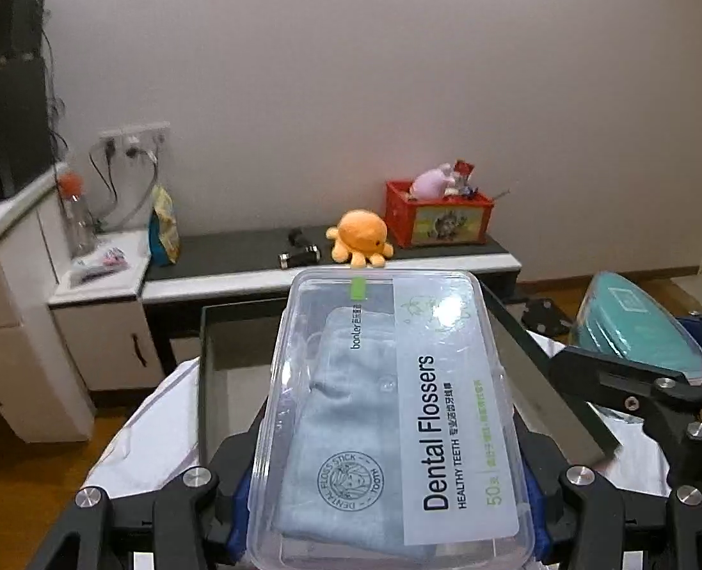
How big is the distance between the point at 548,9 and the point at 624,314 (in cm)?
157.8

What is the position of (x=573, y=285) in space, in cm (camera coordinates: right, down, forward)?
(121.3, -0.3, 191.4)

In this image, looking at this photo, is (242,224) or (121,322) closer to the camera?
(121,322)

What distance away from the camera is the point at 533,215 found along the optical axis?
161.1 cm

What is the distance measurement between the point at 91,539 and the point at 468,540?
75 mm

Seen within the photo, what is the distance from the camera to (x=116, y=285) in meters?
0.946

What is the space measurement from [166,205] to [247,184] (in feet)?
0.936

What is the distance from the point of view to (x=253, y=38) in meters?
0.999

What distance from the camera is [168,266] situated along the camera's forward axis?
1107mm

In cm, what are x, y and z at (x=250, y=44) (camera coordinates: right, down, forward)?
(-31.7, -72.6, 100.8)

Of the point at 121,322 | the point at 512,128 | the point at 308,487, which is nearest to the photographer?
the point at 308,487

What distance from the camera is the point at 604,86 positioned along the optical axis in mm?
1322

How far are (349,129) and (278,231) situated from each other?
0.417 metres

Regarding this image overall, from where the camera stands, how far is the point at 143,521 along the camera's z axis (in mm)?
64

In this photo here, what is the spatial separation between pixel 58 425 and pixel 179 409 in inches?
39.90

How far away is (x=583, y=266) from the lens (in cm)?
187.3

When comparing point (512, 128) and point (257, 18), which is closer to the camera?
point (257, 18)

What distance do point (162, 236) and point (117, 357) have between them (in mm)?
389

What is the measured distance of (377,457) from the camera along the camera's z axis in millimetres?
79

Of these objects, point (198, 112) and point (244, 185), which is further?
point (244, 185)

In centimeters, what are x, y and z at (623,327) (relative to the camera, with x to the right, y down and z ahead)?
(10.4, 1.6, 12.5)

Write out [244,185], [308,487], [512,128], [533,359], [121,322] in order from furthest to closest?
1. [512,128]
2. [244,185]
3. [121,322]
4. [533,359]
5. [308,487]

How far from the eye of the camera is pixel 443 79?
3.954 feet
